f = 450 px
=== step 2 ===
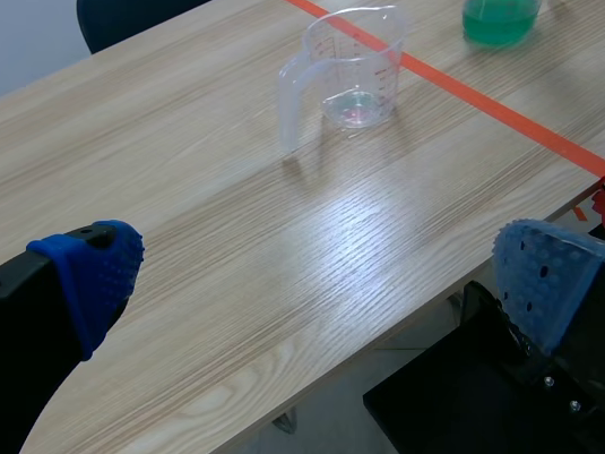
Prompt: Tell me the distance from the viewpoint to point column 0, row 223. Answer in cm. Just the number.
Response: 43.6

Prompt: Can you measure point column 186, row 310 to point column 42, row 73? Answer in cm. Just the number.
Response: 80.4

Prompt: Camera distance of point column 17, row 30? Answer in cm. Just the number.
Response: 83.0

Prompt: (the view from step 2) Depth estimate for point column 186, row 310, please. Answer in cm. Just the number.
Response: 34.3

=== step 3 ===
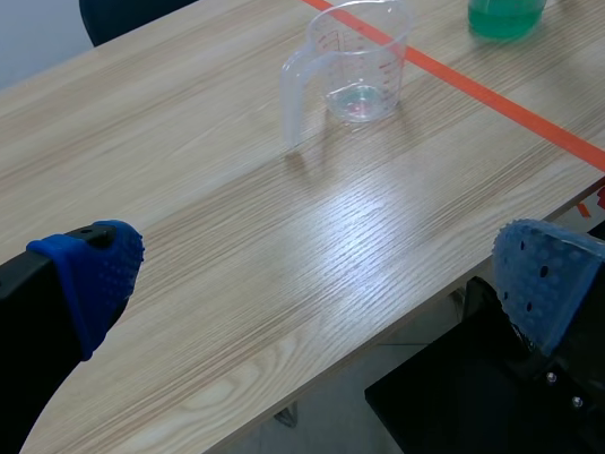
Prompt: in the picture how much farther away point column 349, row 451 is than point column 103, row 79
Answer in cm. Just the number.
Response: 34.8

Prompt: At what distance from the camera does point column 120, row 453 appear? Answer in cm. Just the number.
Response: 28.2

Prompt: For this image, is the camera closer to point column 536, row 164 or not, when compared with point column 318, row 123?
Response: Yes

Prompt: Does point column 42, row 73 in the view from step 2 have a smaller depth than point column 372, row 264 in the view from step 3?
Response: No

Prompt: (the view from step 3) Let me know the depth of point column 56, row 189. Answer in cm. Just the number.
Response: 45.0

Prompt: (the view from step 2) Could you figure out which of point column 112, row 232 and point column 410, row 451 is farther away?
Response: point column 410, row 451

